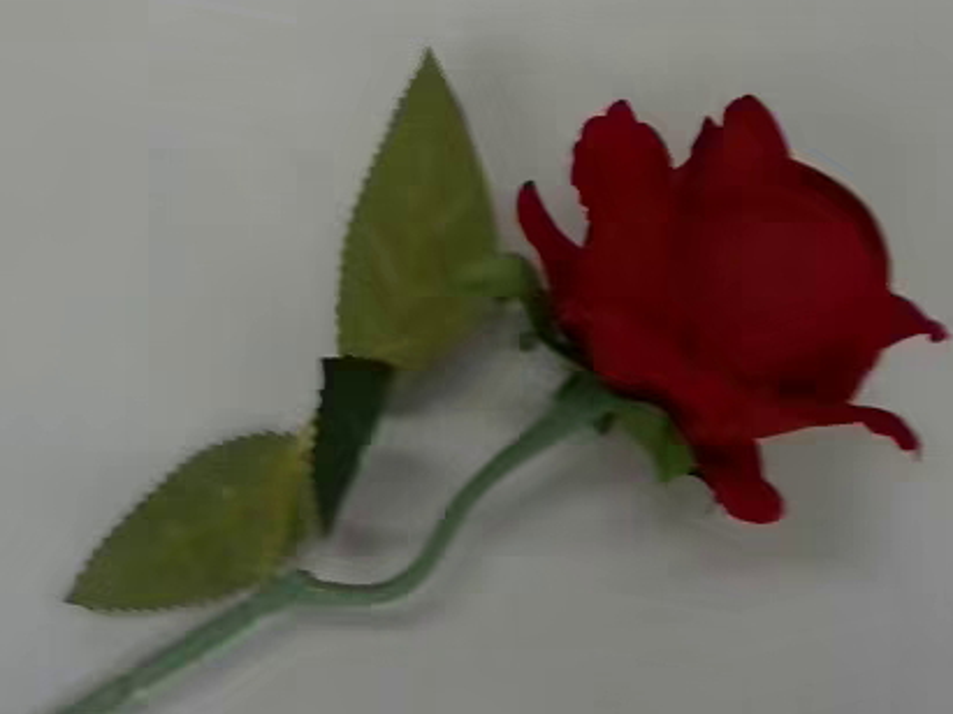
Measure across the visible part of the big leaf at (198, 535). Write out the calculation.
True size ≈ 3.1 cm
Endpoints: (157, 490), (247, 587)
Size in the image = √((247 - 157)² + (587 - 490)²) = 132 px
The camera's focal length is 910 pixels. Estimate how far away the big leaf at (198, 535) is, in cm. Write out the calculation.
Depth = focal length × true size / size in the image = 910 × 3.1 / 132 = 21.4 cm
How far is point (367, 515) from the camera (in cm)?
21.5
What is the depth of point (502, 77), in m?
0.234
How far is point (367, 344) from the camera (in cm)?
19.7
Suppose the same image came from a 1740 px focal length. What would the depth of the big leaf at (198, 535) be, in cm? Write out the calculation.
Depth = focal length × true size / size in the image = 1740 × 3.1 / 132 = 40.9 cm
